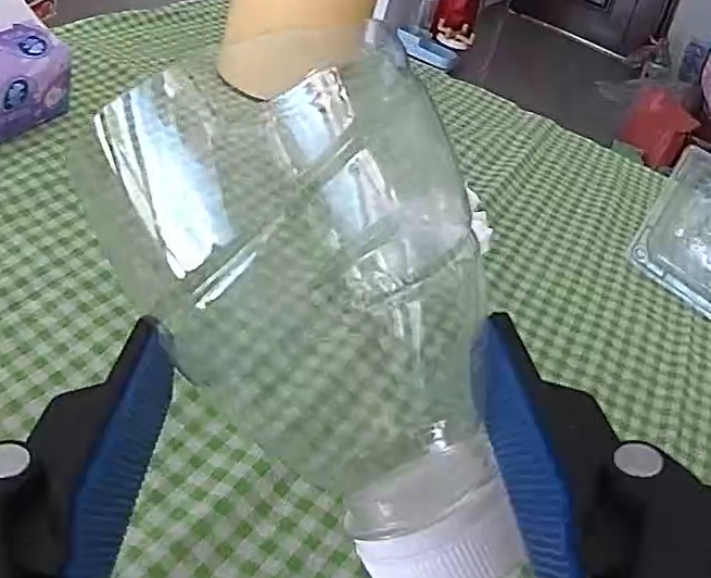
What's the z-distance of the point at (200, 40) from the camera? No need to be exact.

about 69 centimeters

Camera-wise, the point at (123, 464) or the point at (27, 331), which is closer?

the point at (123, 464)

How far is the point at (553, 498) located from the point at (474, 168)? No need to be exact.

about 55 centimeters

